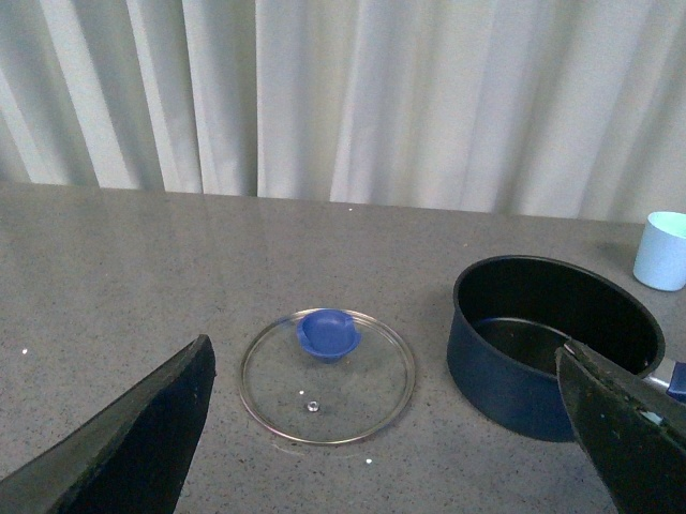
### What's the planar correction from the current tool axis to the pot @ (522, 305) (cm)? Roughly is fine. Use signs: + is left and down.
-19, +20

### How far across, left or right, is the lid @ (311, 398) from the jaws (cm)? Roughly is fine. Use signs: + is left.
+4

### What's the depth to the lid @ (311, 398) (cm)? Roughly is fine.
39

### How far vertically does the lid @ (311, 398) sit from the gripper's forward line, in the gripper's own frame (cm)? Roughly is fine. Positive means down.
+23

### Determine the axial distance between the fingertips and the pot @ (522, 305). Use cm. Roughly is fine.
30

